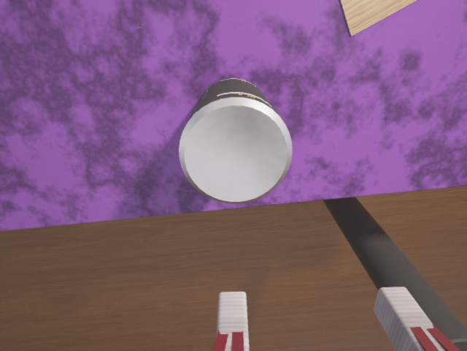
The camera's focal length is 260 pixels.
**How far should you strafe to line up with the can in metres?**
left by 0.026 metres

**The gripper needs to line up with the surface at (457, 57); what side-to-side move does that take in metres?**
right by 0.183 metres

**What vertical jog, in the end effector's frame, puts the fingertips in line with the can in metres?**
up by 0.027 metres

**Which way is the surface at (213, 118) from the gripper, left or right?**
left

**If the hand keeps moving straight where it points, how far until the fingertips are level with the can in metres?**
approx. 0.093 metres

